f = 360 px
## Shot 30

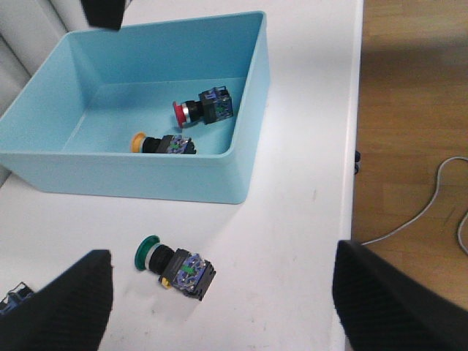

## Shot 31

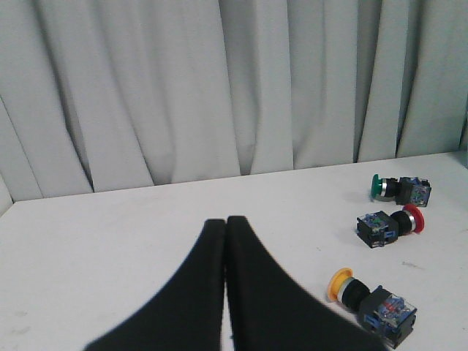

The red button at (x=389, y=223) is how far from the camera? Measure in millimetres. Approx. 461 millimetres
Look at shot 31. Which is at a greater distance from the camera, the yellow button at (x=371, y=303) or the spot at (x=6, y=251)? The spot at (x=6, y=251)
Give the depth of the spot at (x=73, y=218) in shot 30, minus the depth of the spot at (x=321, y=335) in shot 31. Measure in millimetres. 374 millimetres
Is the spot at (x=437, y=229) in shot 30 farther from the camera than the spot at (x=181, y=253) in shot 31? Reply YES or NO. YES
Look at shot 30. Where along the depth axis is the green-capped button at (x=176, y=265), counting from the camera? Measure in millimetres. Approx. 348 millimetres
